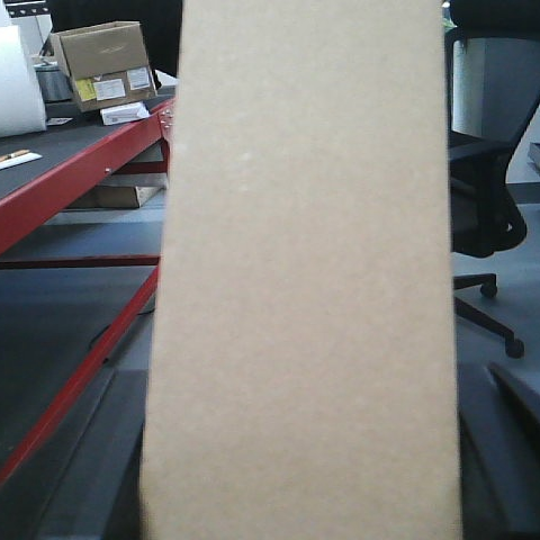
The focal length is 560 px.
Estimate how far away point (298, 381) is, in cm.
8.1
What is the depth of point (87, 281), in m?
2.50
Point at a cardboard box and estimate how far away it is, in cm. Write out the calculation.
Position in the image: (304, 282)
Endpoints: (161, 270), (450, 270)
Apparent span = 450 - 161 = 289 px
Physical span ≈ 4.4 cm
Distance from the camera = focal length · physical span / apparent span = 560 · 4.4 / 289 = 8.5 cm
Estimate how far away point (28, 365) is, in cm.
194.3
